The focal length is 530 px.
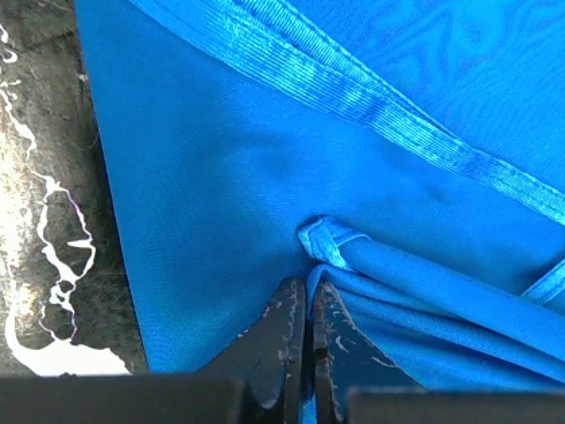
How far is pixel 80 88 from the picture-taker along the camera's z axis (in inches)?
4.79

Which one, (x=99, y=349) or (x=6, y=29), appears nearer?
(x=6, y=29)

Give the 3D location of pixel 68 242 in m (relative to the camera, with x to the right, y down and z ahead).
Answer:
(-0.052, 0.007, 0.131)

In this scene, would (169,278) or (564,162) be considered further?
(564,162)

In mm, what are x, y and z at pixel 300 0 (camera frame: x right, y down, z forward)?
(4, -52, 131)

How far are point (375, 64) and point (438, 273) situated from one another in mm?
64

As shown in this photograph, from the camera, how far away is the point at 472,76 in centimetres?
15.0

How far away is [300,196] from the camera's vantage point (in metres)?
0.142

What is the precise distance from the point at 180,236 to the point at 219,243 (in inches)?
0.40

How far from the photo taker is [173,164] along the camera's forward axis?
0.430 ft

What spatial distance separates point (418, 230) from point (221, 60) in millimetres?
75

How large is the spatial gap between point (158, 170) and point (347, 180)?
0.165 ft

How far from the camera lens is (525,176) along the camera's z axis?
0.164 metres

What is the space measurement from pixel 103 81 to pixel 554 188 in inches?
5.57

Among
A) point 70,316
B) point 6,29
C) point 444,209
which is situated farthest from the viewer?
point 444,209

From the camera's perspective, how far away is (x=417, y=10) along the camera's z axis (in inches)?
5.47

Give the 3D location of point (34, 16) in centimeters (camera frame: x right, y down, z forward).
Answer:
(-5.2, -4.1, 11.5)

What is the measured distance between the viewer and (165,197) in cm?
13.3

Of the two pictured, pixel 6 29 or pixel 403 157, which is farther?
pixel 403 157

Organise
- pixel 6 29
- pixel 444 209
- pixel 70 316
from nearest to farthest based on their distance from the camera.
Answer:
pixel 6 29, pixel 70 316, pixel 444 209

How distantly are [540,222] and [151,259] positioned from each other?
0.125 metres

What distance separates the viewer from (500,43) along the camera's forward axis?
0.492 feet

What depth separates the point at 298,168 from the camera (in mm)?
140
